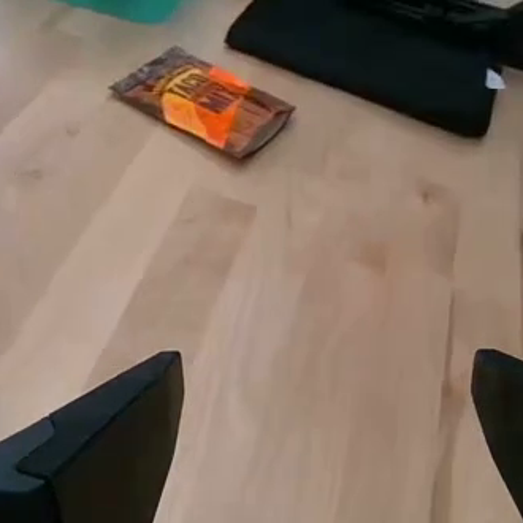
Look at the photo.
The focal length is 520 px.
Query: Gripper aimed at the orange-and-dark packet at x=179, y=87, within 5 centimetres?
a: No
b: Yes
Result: a
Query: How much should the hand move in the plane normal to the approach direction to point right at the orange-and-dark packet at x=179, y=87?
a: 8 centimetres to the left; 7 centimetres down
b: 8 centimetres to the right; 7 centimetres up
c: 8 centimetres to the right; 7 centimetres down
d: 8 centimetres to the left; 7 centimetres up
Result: d
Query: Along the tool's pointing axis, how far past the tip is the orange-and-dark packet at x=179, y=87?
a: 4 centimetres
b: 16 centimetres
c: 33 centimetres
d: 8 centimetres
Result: c
